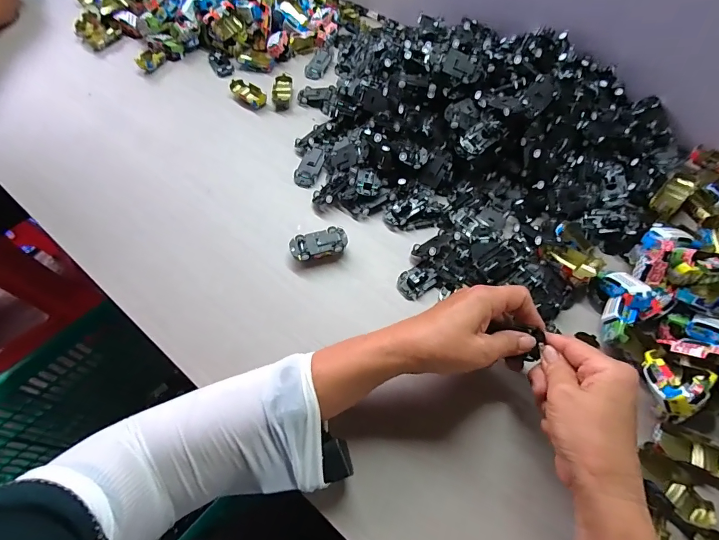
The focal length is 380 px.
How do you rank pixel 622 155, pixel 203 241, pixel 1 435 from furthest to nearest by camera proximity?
pixel 1 435 > pixel 622 155 > pixel 203 241

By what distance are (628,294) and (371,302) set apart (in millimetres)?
252

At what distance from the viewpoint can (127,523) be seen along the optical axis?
0.763 ft

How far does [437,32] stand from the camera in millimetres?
509

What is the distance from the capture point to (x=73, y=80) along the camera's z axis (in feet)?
1.85

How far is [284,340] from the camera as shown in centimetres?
37.3

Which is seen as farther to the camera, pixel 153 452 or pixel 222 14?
pixel 222 14

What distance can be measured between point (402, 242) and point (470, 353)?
18.7cm

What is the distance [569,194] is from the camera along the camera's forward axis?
441 mm

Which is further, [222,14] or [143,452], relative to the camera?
[222,14]

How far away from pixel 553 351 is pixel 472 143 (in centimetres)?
24.4

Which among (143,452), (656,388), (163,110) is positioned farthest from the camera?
(163,110)

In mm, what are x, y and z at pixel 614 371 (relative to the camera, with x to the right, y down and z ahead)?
(186, 74, 278)

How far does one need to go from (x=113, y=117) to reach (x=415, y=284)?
1.503 feet

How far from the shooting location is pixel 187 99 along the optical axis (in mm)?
569

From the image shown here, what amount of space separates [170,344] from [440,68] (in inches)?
16.76

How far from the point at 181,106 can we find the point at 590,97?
0.55 metres

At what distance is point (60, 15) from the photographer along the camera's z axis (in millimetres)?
691

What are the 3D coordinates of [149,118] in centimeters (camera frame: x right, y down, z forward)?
(-29.1, -21.0, 52.7)

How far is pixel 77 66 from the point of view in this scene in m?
0.59

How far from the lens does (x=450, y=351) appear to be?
0.939 feet

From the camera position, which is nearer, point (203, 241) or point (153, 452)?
point (153, 452)

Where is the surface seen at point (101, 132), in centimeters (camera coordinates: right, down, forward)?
(-33.0, -17.6, 48.6)
